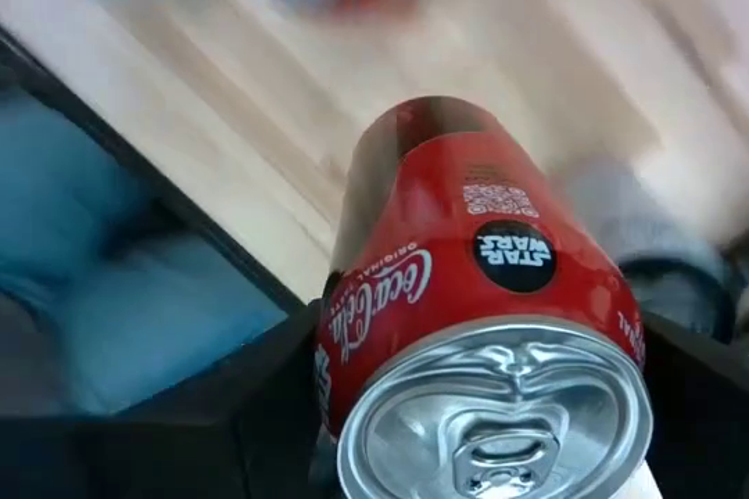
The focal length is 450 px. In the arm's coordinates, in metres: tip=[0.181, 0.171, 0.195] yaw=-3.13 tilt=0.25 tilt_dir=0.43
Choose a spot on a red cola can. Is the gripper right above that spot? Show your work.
Red cola can: pixel (479, 351)
Spot straight below the gripper: (482, 323)
Offset right in the image ~ 0.005 m
Offset up in the image ~ 0.024 m, after correcting for the viewing angle (in raw pixels, the point is below the landing spot)
Image right, in the arm's axes = (cos(yaw), sin(yaw)) = (cos(-3.13), sin(-3.13)) = (-1.000, -0.012)
Image up, in the arm's axes = (-sin(yaw), cos(yaw)) = (0.012, -1.000)
Move = offset right * image right + offset up * image up = 0.005 * (-1.000, -0.012) + 0.024 * (0.012, -1.000) = (-0.005, -0.024) m
New position = tip + move = (0.181, 0.171) + (-0.005, -0.024) = (0.176, 0.147) m
Length of the move = sqrt((-0.005)**2 + (-0.024)**2) = 0.025 m
Lined up (within 0.02 m)? 0.025 >= 0.02, so no
